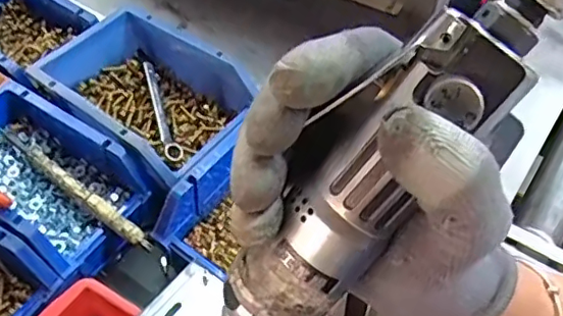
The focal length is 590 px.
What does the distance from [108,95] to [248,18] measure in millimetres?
212

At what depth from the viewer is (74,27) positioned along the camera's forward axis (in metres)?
0.584

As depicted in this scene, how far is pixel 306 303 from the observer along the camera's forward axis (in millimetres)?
223

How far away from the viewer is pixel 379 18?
0.670 meters

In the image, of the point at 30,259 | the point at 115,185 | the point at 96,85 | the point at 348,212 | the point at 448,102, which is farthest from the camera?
the point at 96,85

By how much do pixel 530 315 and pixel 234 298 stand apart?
0.489 feet

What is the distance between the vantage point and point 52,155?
50.4cm

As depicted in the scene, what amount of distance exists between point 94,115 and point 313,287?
1.017ft

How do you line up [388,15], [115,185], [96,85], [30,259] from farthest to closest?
[388,15] → [96,85] → [115,185] → [30,259]

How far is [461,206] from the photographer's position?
183 mm

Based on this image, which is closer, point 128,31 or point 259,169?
point 259,169

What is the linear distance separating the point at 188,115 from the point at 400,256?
0.361 metres

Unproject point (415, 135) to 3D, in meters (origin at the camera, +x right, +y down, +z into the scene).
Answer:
(0.039, -0.007, 0.173)

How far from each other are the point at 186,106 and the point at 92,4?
305 millimetres

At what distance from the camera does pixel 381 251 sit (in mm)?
219

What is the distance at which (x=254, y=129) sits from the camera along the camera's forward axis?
0.662 ft

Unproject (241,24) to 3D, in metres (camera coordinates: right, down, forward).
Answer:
(-0.047, -0.156, 0.697)

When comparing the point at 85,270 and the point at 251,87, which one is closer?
the point at 85,270

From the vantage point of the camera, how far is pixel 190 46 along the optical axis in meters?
0.536

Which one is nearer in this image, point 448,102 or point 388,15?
point 448,102

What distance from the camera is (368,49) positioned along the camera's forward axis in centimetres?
20.7

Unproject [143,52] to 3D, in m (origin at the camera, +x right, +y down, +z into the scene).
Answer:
(-0.135, -0.103, 0.580)

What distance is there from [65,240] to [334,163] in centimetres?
30.9
